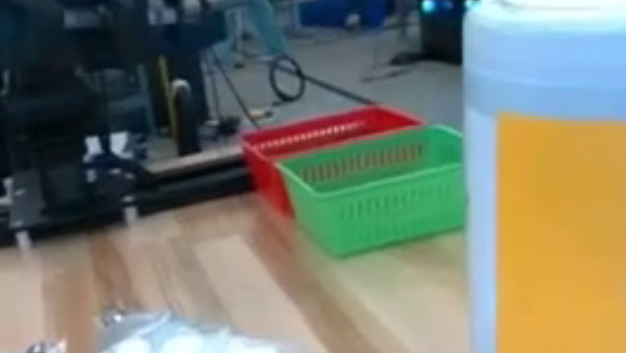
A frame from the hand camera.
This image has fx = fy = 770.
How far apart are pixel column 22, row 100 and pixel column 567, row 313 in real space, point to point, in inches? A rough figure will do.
22 inches.
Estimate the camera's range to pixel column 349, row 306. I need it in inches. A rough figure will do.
21 inches.
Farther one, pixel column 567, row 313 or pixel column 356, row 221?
Pixel column 356, row 221.
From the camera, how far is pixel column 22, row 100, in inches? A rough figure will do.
27 inches.
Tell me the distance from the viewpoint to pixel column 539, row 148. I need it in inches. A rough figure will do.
9 inches.
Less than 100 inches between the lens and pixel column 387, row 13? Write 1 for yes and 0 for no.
0
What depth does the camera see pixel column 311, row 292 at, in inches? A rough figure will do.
22 inches.
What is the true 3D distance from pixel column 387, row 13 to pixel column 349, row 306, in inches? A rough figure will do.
171 inches.
